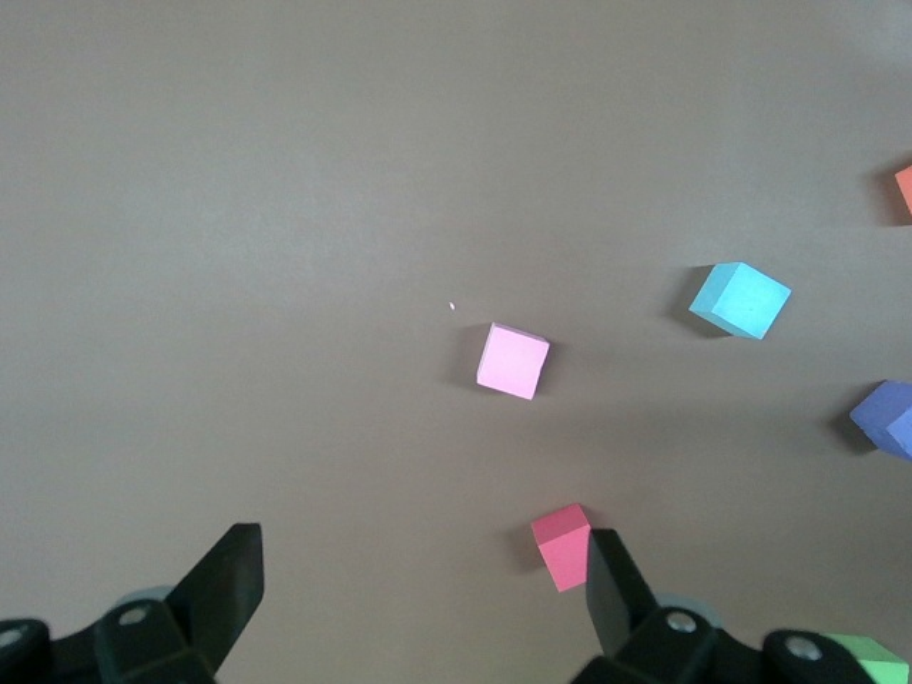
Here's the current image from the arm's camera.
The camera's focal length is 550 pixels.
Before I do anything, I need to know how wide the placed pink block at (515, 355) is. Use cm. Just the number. 6.2
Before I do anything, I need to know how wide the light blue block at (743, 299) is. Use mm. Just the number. 78
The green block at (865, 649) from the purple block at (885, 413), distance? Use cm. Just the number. 28.5
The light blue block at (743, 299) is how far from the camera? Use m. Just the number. 0.561
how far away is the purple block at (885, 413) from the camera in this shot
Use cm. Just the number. 58.9
